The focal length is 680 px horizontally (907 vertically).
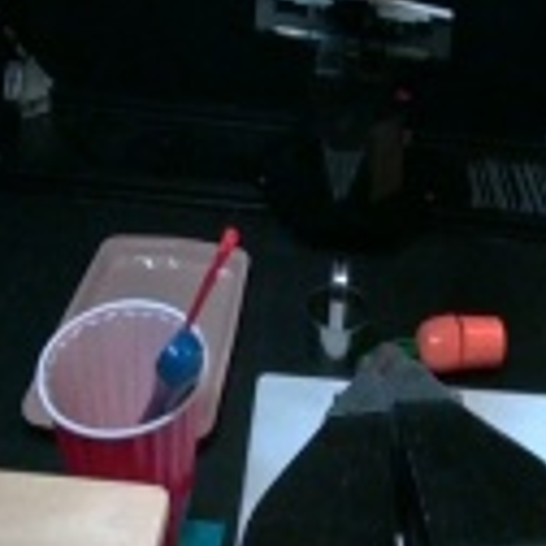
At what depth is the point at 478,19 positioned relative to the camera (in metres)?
0.859

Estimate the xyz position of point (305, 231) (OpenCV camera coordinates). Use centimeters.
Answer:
(3.7, -3.3, 73.1)

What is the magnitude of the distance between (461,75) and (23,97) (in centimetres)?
57.0

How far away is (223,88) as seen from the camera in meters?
0.959

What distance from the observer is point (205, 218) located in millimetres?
762

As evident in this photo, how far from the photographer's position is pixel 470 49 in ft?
2.874

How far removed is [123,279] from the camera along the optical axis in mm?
684

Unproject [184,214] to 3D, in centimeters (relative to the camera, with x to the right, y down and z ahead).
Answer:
(-9.5, -4.8, 76.9)

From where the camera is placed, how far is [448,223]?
750 mm

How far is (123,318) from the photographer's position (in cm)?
46.2

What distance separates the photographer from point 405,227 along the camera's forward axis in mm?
736

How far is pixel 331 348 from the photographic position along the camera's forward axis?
596 mm

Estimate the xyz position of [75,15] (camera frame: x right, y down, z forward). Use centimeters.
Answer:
(-25.8, -25.7, 94.9)

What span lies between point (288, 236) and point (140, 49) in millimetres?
351

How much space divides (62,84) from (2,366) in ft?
1.495
